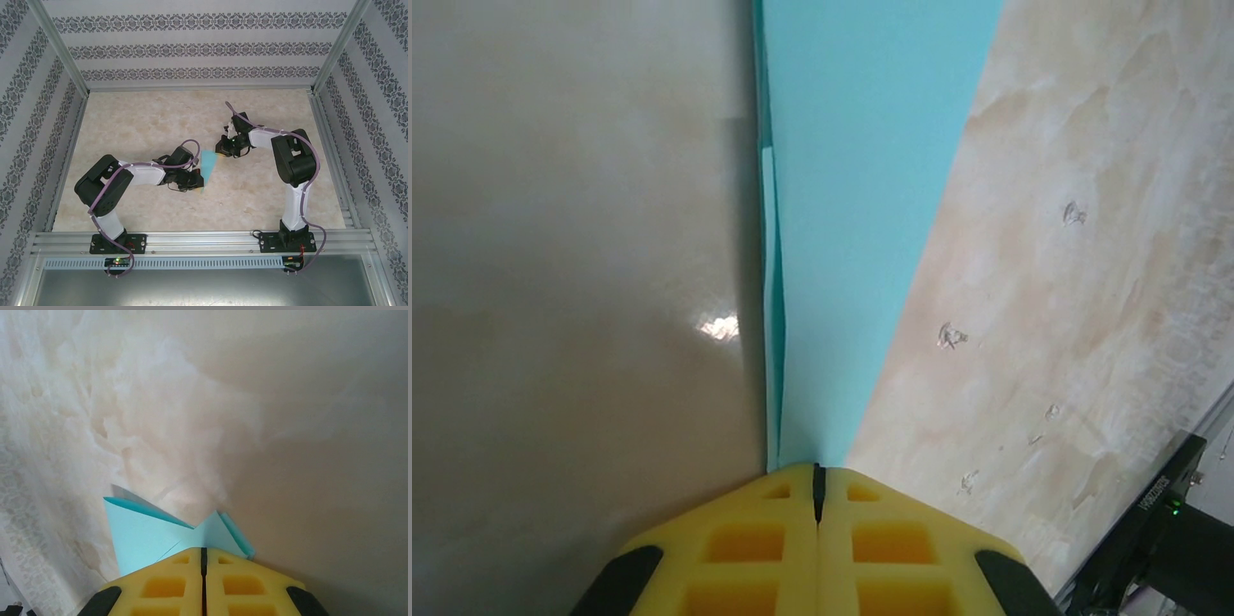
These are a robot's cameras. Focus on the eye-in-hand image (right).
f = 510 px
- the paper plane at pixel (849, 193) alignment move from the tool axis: Right by 0.004 m / up by 0.055 m.
